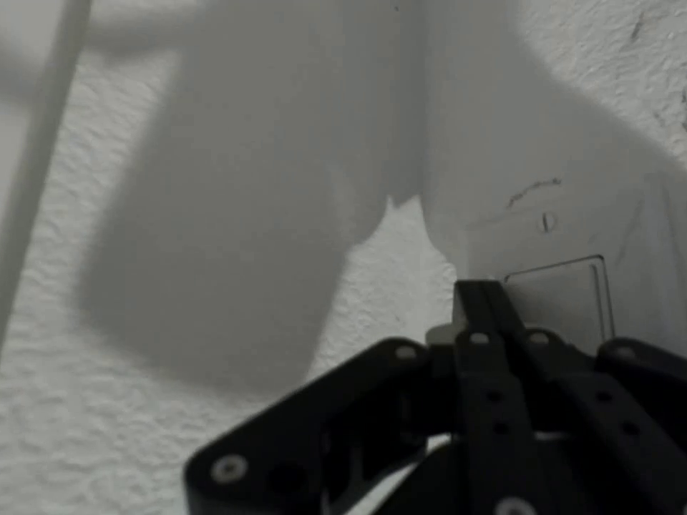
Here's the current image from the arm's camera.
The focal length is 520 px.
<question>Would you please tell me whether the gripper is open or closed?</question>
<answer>The gripper looks closed, with its fingers together.</answer>
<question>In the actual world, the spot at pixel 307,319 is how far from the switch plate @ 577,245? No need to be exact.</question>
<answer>9 cm</answer>
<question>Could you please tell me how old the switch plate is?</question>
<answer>I can't tell the switch plate's age from this photo.</answer>
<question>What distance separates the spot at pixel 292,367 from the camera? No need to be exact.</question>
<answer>16 cm</answer>
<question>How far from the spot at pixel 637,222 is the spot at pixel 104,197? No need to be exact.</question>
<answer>15 cm</answer>
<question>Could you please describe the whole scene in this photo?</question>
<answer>The view shows textured, pale walls meeting at a corner, with large soft shadows falling across them. A light-coloured switch plate with a screw is on the right, and a black mechanical gripper reaches in from the bottom. A pale, straight edge runs along the left side.</answer>
